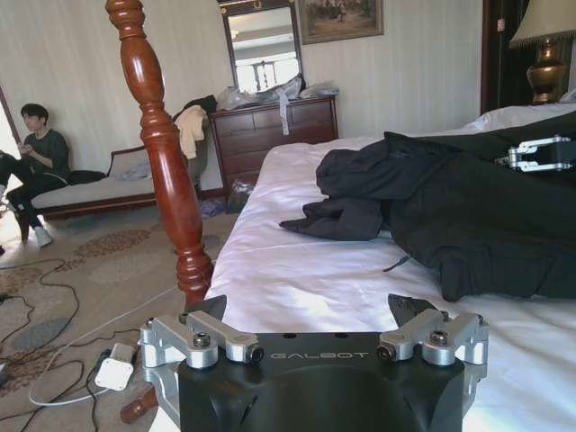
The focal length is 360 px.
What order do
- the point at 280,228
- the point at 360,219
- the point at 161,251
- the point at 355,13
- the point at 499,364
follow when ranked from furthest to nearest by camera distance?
the point at 355,13, the point at 161,251, the point at 280,228, the point at 360,219, the point at 499,364

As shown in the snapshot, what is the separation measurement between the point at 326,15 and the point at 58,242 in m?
3.261

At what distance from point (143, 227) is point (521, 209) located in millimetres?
3194

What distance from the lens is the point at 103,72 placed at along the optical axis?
362.1cm

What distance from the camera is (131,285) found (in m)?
2.038

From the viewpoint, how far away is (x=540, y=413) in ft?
0.839

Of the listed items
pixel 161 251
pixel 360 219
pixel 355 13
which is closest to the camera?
pixel 360 219

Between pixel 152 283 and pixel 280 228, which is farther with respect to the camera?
pixel 152 283

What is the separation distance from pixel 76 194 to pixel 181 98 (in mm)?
1401

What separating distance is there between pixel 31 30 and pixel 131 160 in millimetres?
1571

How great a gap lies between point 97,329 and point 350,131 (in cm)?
304.9

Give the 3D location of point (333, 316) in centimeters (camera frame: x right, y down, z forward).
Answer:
(4.6, 10.2, 37.6)

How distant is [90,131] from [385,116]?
10.429ft

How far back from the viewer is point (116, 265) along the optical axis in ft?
7.773

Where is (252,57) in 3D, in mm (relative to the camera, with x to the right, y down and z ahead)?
(-377, -1634, 3530)

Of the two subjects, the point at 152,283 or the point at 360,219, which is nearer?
the point at 360,219

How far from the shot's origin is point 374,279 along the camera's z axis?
1.426ft

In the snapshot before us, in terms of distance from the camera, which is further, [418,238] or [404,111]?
[404,111]

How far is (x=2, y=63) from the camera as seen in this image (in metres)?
3.598

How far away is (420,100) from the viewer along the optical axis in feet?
12.209

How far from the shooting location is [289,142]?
3350mm

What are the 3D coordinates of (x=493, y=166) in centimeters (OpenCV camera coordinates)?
(25.3, -6.8, 43.7)

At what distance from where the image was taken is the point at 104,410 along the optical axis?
113.9cm
